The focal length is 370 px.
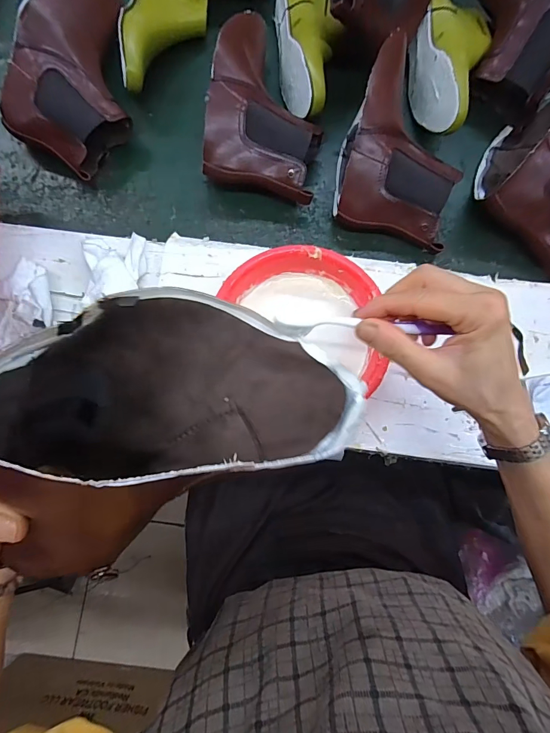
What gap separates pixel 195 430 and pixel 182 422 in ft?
0.03

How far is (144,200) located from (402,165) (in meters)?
0.36

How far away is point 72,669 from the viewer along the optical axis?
1007 millimetres

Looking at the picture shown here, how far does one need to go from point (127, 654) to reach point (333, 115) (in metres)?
1.43

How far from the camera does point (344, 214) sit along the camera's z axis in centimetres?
49.9

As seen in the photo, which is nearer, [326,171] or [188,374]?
[188,374]

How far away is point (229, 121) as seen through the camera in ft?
1.55

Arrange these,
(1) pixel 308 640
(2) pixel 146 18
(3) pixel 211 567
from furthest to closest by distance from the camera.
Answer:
1. (2) pixel 146 18
2. (3) pixel 211 567
3. (1) pixel 308 640

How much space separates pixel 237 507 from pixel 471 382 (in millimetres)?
340

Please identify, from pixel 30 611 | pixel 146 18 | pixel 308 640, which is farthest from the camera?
pixel 30 611

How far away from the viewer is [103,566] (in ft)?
0.76

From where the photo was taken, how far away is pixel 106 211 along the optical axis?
54.1 cm

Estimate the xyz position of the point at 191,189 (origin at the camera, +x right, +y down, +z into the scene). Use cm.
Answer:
(-12.2, -25.9, 54.7)

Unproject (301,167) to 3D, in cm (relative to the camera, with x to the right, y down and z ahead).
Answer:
(3.4, -26.2, 49.3)

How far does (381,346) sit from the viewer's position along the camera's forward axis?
0.27m

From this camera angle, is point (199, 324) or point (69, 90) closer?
point (199, 324)

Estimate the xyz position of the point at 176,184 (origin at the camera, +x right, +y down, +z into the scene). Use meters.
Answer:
(-0.144, -0.267, 0.549)

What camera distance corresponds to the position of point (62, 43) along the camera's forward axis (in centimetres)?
50.7

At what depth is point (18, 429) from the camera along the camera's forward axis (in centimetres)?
22.3

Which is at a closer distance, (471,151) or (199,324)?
(199,324)

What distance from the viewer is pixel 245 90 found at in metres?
0.48

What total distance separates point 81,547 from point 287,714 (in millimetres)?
146

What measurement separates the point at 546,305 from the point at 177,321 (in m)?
0.48
